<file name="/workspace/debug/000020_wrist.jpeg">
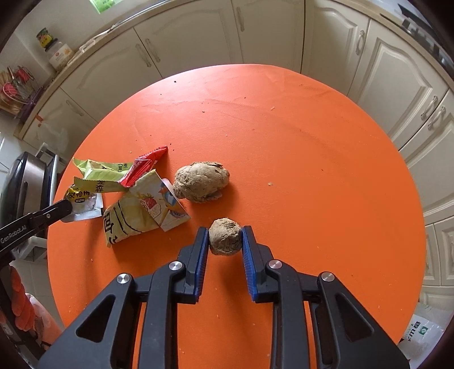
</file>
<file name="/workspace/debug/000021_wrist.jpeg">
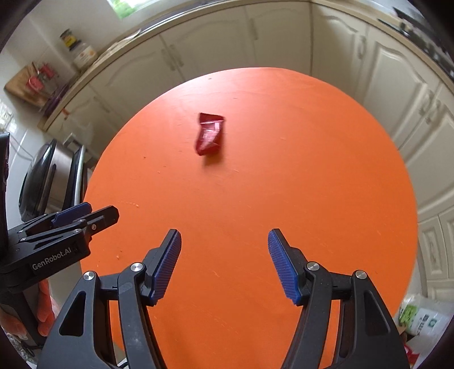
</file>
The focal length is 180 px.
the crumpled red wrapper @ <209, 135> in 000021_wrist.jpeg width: 3.2 centimeters.
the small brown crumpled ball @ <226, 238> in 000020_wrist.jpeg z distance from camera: 10.6 centimeters.
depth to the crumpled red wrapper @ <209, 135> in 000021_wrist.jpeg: 22.2 centimeters.
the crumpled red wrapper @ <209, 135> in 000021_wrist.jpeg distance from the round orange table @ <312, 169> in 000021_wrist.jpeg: 13.5 centimeters.
